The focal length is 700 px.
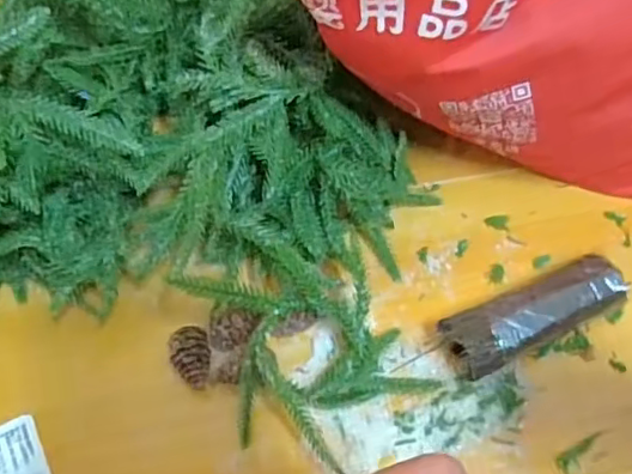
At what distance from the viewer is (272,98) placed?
395 mm

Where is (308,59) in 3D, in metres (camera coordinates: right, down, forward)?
(-0.005, -0.108, 0.432)

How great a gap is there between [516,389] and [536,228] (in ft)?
0.369

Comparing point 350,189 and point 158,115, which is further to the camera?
point 158,115

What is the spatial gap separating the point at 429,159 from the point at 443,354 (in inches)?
5.73

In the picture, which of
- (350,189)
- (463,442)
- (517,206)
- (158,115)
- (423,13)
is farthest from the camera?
(158,115)

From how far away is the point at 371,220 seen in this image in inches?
16.62

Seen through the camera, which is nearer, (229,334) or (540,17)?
(540,17)

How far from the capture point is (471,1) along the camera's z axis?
321 millimetres

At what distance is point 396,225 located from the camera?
45.2 cm

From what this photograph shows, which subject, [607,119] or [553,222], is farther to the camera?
[553,222]

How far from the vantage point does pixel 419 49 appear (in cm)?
34.1

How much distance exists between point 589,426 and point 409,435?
9.8 cm

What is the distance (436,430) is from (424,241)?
12.4cm

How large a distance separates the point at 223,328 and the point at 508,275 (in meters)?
0.176

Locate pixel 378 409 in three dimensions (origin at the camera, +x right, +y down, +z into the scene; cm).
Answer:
(3.5, 9.7, 38.8)

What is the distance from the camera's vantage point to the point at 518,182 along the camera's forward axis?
464 mm

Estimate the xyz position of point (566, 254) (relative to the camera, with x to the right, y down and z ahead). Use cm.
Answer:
(15.7, 1.1, 43.3)

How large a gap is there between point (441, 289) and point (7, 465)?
0.264 m

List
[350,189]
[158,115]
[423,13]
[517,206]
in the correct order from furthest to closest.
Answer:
1. [158,115]
2. [517,206]
3. [350,189]
4. [423,13]

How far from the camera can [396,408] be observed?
1.264 feet

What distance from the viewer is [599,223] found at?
44.5 centimetres

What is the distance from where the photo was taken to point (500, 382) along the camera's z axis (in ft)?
1.265
